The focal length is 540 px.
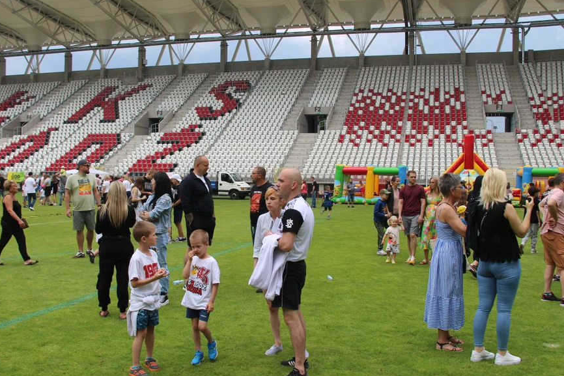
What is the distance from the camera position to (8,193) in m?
8.79

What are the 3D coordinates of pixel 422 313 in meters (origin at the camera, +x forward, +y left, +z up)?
(6.35, -1.63, -1.45)

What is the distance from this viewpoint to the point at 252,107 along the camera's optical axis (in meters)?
36.8

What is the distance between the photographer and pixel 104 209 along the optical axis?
586 cm

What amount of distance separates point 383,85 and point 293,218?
3423 centimetres

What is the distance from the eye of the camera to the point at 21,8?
3498 cm

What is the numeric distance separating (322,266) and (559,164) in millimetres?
22557

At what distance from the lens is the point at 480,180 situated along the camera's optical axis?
19.6 ft

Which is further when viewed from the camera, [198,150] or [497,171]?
[198,150]

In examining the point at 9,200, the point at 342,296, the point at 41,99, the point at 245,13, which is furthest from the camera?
the point at 41,99

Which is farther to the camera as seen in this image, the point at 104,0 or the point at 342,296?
the point at 104,0

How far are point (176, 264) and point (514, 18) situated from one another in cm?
3173

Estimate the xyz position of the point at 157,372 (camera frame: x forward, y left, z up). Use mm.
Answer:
(4334, 1005, -1493)

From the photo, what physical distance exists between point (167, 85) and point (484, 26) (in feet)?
74.4

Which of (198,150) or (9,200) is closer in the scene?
(9,200)

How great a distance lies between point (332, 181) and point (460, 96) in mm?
11363

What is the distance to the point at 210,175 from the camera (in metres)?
29.9

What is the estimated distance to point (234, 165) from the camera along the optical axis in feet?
102

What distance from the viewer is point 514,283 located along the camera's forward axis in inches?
181

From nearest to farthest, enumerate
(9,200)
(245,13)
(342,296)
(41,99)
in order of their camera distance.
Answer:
(342,296), (9,200), (245,13), (41,99)

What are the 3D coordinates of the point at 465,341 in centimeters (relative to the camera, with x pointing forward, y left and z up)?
(536, -179, -150)

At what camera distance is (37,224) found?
15414 mm

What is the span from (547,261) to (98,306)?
18.2 ft
